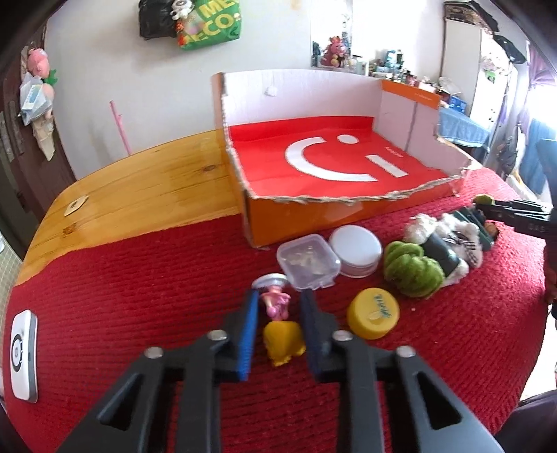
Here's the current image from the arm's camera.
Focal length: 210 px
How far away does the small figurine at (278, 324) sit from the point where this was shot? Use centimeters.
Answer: 10.2 centimeters
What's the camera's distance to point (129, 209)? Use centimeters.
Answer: 20.0 centimeters
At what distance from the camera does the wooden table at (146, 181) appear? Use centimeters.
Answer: 23.9 centimeters
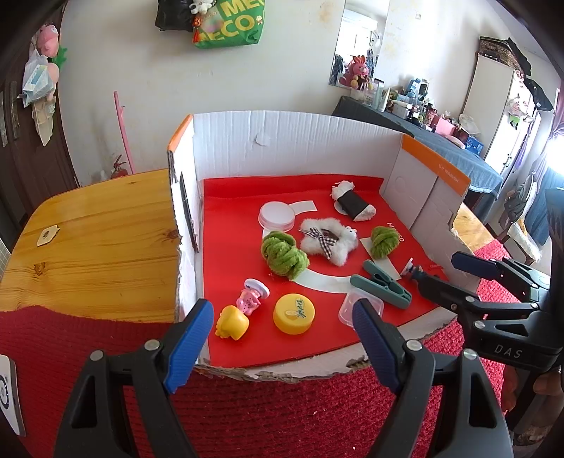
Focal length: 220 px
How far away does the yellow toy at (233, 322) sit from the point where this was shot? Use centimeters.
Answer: 13.2 centimeters
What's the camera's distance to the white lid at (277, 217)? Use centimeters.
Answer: 22.6 centimeters
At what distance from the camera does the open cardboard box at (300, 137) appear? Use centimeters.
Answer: 22.8 centimeters
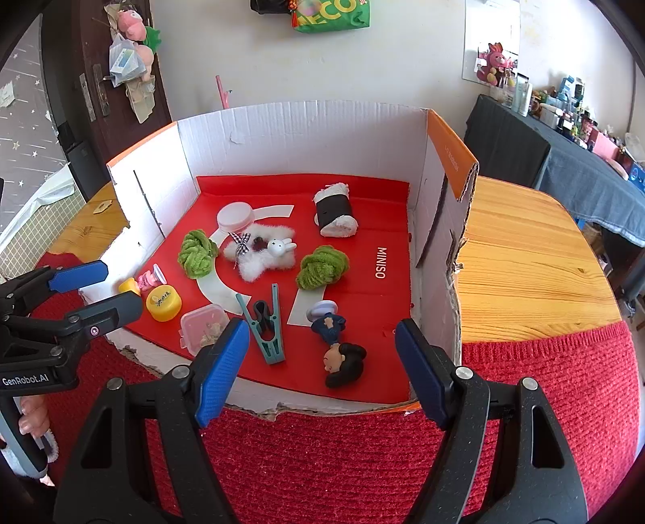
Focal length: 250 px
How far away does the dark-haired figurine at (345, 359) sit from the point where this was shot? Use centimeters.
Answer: 12.1 centimeters
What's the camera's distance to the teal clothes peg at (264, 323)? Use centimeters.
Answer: 15.1 centimeters
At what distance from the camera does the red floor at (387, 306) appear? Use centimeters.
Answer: 16.2 centimeters
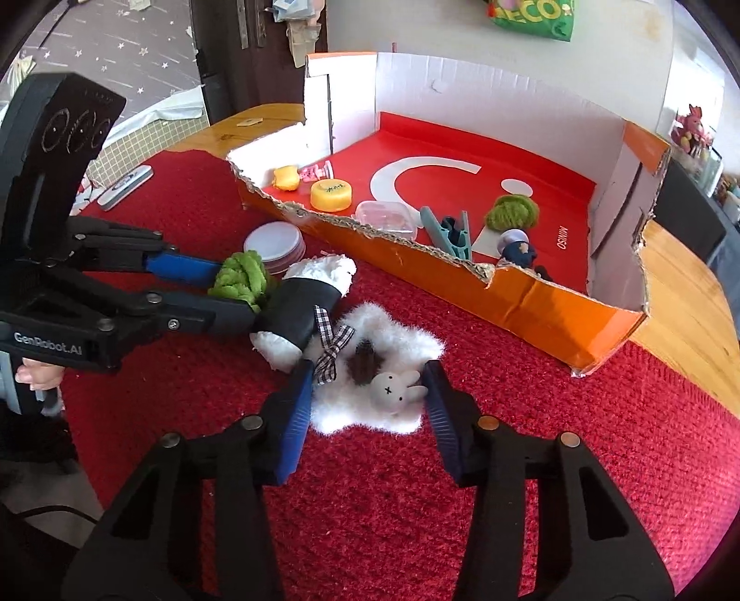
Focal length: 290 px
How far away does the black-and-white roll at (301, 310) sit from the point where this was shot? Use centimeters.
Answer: 12.1 centimeters
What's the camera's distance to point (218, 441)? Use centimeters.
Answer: 6.5 centimeters
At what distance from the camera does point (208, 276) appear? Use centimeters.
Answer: 14.8 centimeters
